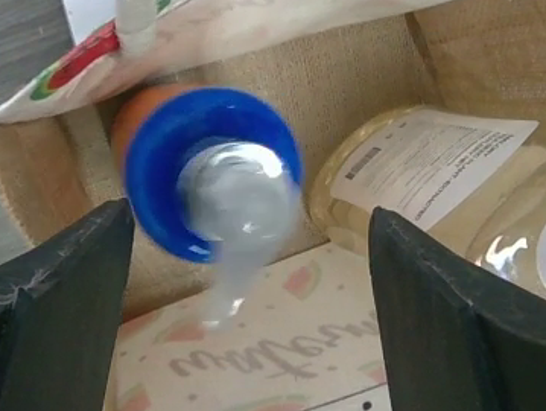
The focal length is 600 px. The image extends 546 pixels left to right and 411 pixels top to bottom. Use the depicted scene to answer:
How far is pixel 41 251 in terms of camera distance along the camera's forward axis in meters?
0.11

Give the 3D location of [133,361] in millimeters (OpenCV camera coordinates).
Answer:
(-60, 67, 262)

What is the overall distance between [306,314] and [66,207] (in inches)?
4.98

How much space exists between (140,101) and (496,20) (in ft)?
0.53

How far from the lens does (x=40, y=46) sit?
0.28 metres

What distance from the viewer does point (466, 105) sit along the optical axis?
1.043 feet

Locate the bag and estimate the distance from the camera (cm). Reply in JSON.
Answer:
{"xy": [531, 67], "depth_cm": 24.6}

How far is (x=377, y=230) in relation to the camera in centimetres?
13.9

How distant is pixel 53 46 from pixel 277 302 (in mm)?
167

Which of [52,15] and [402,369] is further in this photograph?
[52,15]

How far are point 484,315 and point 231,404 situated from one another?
0.16m

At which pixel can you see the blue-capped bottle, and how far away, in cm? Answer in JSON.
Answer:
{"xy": [212, 166], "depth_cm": 17.0}

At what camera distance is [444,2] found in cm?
26.4

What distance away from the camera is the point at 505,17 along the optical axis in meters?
0.24

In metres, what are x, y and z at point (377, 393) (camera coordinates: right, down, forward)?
(0.038, 0.067, 0.224)

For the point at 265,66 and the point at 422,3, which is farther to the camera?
the point at 265,66

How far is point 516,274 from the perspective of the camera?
191 mm

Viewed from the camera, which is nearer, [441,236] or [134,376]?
[441,236]

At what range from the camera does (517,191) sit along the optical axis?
7.63 inches
